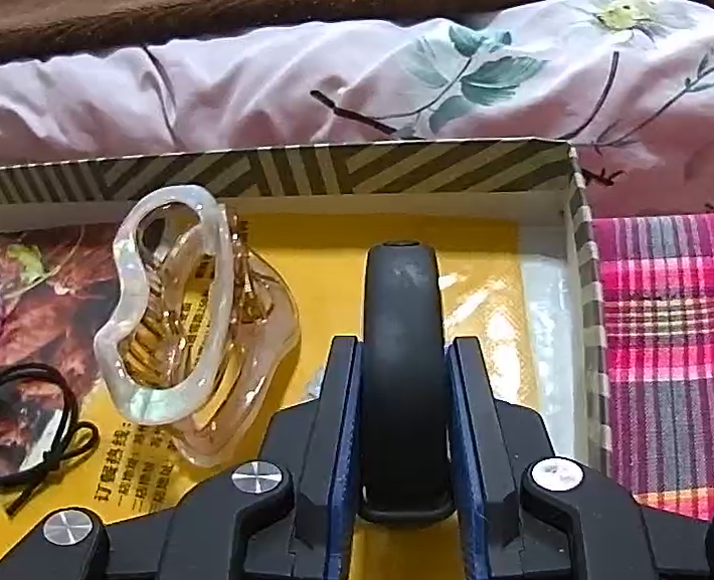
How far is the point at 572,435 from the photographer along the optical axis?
0.508ft

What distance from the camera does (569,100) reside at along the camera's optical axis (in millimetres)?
327

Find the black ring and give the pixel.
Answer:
[402, 383]

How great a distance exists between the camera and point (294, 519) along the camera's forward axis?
0.077 m

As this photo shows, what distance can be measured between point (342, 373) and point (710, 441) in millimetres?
108

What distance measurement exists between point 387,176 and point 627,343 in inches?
3.62

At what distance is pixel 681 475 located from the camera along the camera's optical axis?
14.2 cm

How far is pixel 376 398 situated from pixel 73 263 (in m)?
0.177

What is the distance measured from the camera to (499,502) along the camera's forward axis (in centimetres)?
7.5

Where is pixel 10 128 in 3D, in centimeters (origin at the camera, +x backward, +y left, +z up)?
(-46.7, 30.6, 13.0)

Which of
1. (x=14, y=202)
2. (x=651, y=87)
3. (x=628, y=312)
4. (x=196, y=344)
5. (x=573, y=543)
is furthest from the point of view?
(x=651, y=87)

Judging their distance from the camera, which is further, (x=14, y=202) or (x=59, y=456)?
(x=14, y=202)

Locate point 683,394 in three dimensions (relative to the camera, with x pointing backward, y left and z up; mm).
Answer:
(-156, -90, -32)

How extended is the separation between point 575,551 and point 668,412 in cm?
10.7

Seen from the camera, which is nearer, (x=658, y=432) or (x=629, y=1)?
(x=658, y=432)

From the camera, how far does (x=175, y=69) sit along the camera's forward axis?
1.378 feet

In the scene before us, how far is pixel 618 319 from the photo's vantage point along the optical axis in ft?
0.572

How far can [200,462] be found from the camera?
0.537 ft
